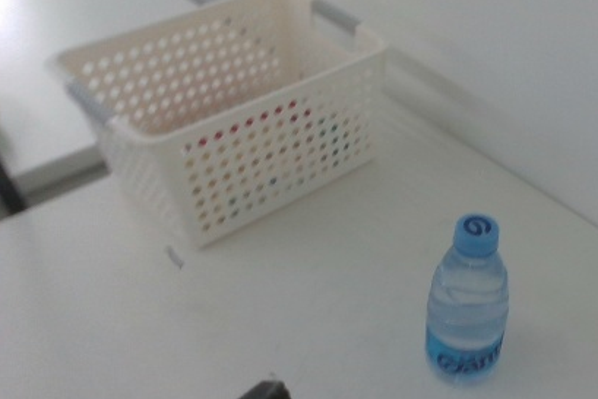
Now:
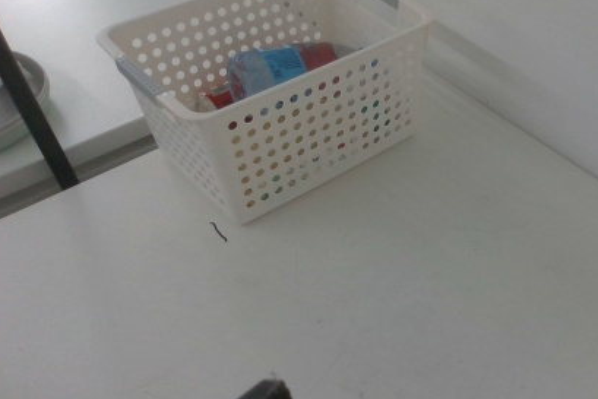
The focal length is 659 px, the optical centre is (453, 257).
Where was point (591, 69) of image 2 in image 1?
[546, 93]
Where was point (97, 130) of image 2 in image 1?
[47, 157]
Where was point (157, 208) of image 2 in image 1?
[109, 234]
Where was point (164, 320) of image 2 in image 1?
[115, 349]
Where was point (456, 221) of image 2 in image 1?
[417, 243]
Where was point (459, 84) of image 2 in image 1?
[418, 109]
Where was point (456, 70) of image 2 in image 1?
[415, 96]
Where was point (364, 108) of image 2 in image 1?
[323, 132]
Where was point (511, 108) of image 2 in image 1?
[469, 132]
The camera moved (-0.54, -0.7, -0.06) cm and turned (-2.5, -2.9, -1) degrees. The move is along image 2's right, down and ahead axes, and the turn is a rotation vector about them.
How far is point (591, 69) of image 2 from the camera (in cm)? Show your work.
Same point in image 1: (546, 93)
Lens distortion: small
Without the rotation = (546, 93) rotated by (2.5, 2.9, 1) degrees = (585, 63)
Shift in x = 585 - 591 = -6 px, too small to triangulate
Depth ≈ 65.7 cm
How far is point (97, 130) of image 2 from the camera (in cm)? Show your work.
Same point in image 1: (47, 157)
Lens distortion: small
Without the rotation = (47, 157) rotated by (2.5, 2.9, 1) degrees = (91, 124)
Shift in x = 91 - 97 = -6 px, too small to triangulate
Depth ≈ 71.8 cm
